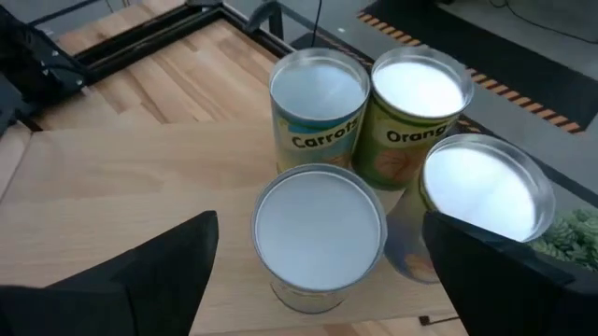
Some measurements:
**A person stands opposite the camera, facing it. Is 'reach left from the can lid @ (489,188)' the right advice for getting the silver-topped can @ (319,78)?
[1] no
[2] yes**
1

**Facing the camera, which way do I nudge the can lid @ (489,188) so it gets nearer the silver-topped can @ (319,78), my left or right?
[1] right
[2] left**
1

**If objects were handed over in order from the top of the image to the bottom, which of the silver-topped can @ (319,78) or the can lid @ (489,188) would be handed over first?
[1] the can lid
[2] the silver-topped can**
2

**Using top-left origin pixel coordinates, which of the can lid @ (489,188) or the silver-topped can @ (319,78) has the minimum vertical coordinate?
[1] the can lid
[2] the silver-topped can**
2

